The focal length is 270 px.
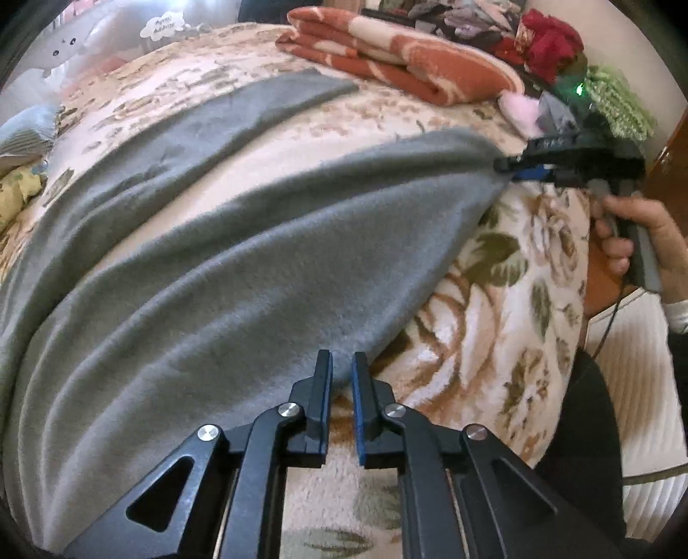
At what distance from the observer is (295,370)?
145 mm

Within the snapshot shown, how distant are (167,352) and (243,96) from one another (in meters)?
0.394

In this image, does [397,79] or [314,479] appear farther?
[397,79]

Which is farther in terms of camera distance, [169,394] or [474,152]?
[474,152]

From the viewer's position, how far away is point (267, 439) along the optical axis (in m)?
0.063

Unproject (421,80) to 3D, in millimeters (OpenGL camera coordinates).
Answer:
(135, 354, -325)

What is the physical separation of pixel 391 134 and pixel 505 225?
171 millimetres

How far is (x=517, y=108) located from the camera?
32.3 cm

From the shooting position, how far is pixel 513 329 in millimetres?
181

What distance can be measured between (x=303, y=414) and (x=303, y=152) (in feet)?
0.827

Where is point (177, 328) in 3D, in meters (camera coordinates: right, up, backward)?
(-0.105, -0.024, -0.146)

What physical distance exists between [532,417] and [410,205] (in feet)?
0.686

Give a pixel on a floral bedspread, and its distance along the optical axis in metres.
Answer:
(494, 301), 0.188 metres

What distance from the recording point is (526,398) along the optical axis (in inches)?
6.45

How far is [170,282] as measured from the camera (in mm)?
162

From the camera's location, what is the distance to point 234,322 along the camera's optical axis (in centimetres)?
15.1

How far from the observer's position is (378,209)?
0.199 m

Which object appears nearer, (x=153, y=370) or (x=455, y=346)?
(x=153, y=370)
